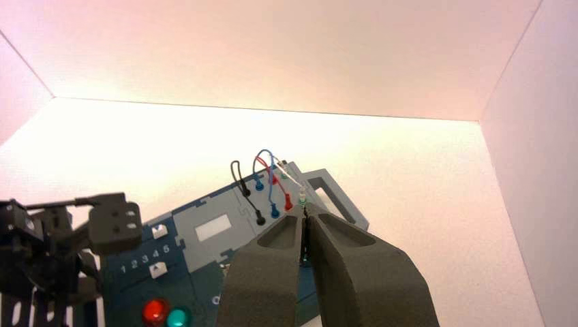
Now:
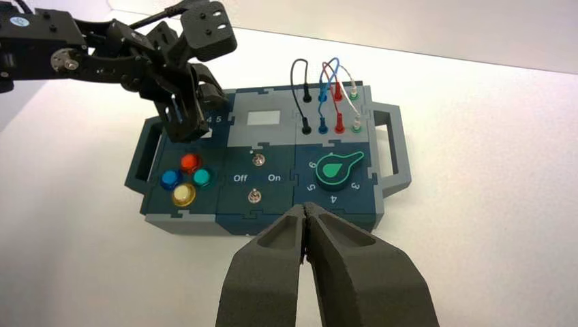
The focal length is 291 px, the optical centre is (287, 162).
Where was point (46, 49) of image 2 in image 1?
moved
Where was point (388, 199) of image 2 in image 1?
hidden
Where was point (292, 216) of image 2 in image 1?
on the gripper
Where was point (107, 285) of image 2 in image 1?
out of view
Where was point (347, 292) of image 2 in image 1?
on the gripper
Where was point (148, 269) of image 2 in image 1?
out of view
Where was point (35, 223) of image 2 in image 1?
out of view
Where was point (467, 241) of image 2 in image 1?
hidden
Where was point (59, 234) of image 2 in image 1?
out of view
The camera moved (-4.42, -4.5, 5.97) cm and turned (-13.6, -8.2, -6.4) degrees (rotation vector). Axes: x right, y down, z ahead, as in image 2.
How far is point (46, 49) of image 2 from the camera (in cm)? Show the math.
In image 1: it moved, so can't triangulate
Depth ≈ 24.2 cm
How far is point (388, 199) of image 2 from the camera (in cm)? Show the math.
In image 1: hidden, so can't triangulate
Depth ≈ 44.0 cm
